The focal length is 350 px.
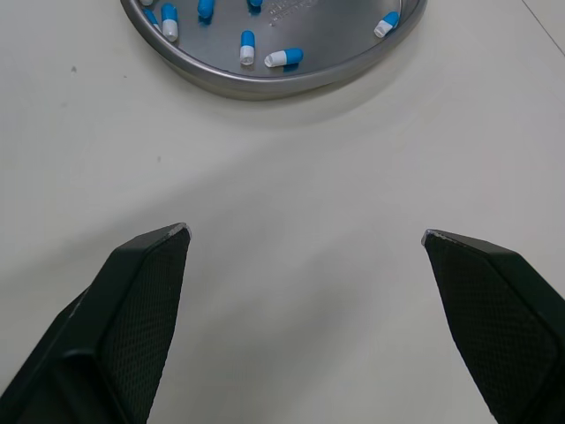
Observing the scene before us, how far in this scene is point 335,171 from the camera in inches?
7.08

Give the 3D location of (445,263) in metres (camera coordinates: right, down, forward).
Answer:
(0.043, 0.013, 0.091)

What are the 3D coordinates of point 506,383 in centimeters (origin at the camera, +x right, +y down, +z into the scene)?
(4.3, 3.3, 6.7)

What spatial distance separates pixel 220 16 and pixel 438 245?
0.545 feet

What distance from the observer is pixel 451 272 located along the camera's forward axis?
0.088 metres

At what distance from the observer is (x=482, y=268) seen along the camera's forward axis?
7.4 cm

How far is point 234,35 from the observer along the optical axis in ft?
0.609

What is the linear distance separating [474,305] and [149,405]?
7.3cm

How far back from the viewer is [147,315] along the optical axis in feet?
0.225

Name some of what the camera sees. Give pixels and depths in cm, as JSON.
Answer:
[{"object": "sorted blue-white caps", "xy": [282, 58], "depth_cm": 18.3}]

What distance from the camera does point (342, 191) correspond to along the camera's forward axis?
177 millimetres

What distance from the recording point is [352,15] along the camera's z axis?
21.1cm

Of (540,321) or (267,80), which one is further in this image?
(267,80)

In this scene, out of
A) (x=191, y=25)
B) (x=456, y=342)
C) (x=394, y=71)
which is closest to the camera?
(x=456, y=342)

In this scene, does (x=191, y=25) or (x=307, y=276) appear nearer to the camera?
(x=307, y=276)

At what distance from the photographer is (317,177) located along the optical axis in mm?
177

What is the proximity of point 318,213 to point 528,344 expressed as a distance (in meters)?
0.114

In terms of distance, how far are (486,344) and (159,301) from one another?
0.071m
